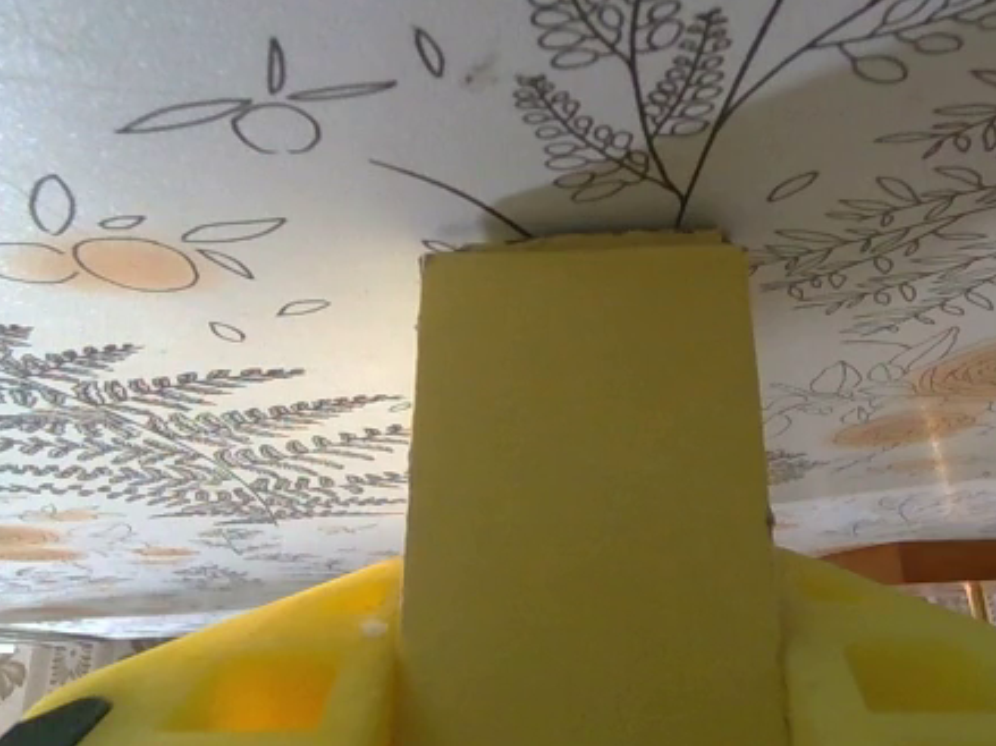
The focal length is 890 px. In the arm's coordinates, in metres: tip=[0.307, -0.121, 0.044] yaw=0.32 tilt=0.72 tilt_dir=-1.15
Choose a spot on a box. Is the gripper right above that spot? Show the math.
Box: at (581, 475)
Spot straight below the gripper: (563, 315)
Gap right in the picture ≈ 0.001 m
Gap up in the picture ≈ 0.024 m, ignoring height (the point only appears below the landing spot because of the viewpoint)
Picture right, in the arm's axes = (cos(yaw), sin(yaw)) = (cos(0.32), sin(0.32)) = (0.949, 0.315)
Picture up, in the arm's axes = (-sin(yaw), cos(yaw)) = (-0.315, 0.949)
Move = gap right × picture right + gap up × picture up = 0.001 × (0.949, 0.315) + 0.024 × (-0.315, 0.949) = (-0.007, 0.023) m
Goal = tip + move = (0.307, -0.121) + (-0.007, 0.023) = (0.300, -0.098) m
Distance to move = √((-0.007)² + 0.023²) = 0.024 m
Lined up (within 0.02 m)? 0.024 ≥ 0.02, so no
